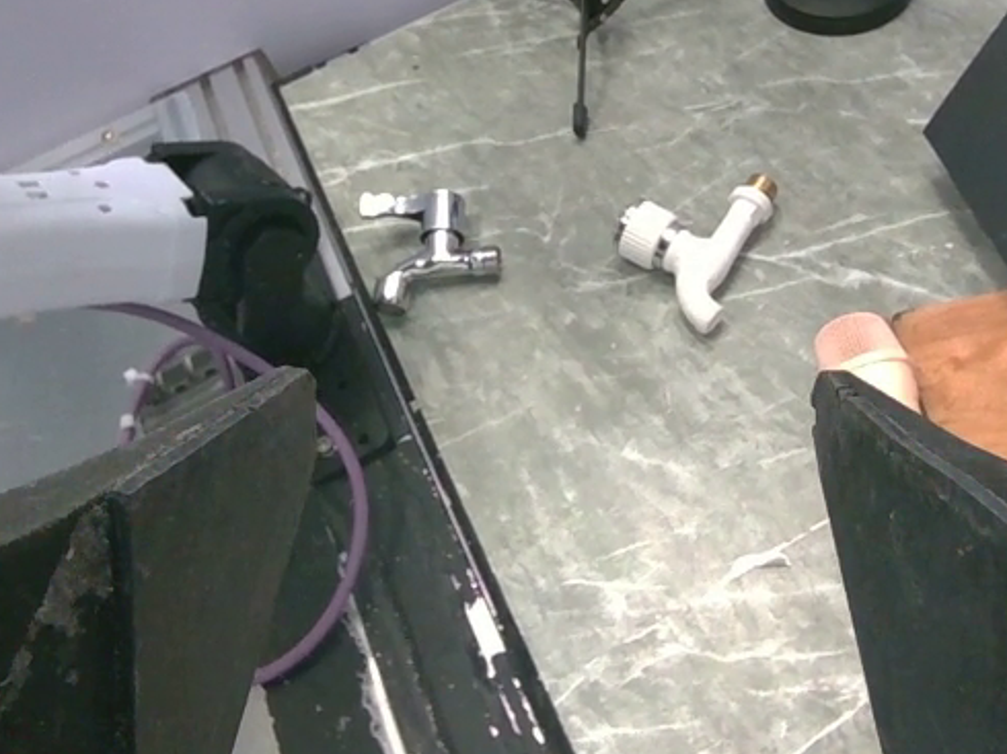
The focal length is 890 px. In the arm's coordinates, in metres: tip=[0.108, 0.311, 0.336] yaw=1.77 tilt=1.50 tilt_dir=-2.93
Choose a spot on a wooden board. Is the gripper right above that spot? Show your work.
Wooden board: pixel (1003, 393)
Spot straight below the gripper: (706, 727)
Offset right in the image ≈ 0.165 m
Offset up in the image ≈ 0.151 m
Image right, in the arm's axes = (cos(yaw), sin(yaw)) = (cos(1.77), sin(1.77)) = (-0.198, 0.980)
Image up, in the arm's axes = (-sin(yaw), cos(yaw)) = (-0.980, -0.198)
Move = offset right * image right + offset up * image up = 0.165 * (-0.198, 0.980) + 0.151 * (-0.980, -0.198) = (-0.181, 0.132) m
Target = tip + move = (0.108, 0.311) + (-0.181, 0.132) = (-0.073, 0.443) m
Length of the move = sqrt((-0.181)^2 + 0.132^2) = 0.224 m
Lined up (within 0.02 m)? 0.224 >= 0.02, so no
